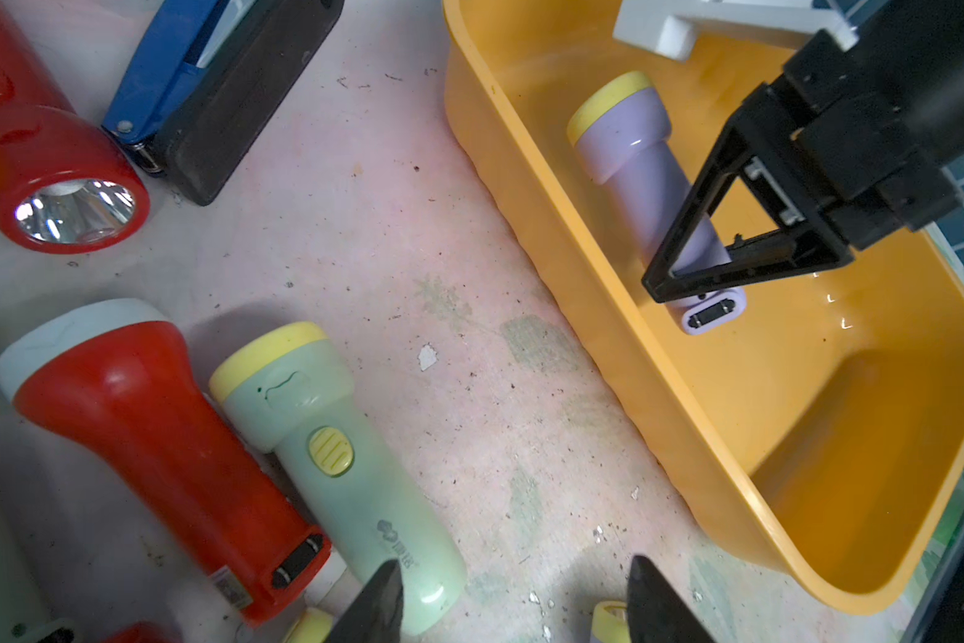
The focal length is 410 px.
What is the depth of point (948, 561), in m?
0.309
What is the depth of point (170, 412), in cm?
14.6
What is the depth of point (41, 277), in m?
0.172
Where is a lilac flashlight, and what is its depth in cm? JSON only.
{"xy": [635, 157], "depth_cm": 20.3}
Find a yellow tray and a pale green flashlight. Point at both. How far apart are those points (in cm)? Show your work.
Yellow tray: pixel (467, 92), depth ≈ 19.8 cm
Pale green flashlight: pixel (346, 476), depth ≈ 15.7 cm
Offset across the image ≈ 16.3 cm
Depth offset = 19.8 − 15.7 = 4.1 cm
Distance = √(offset across the image² + depth offset²) = √(16.3² + 4.1²) = 16.8 cm
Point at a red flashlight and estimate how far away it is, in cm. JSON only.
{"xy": [161, 444], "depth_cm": 14.2}
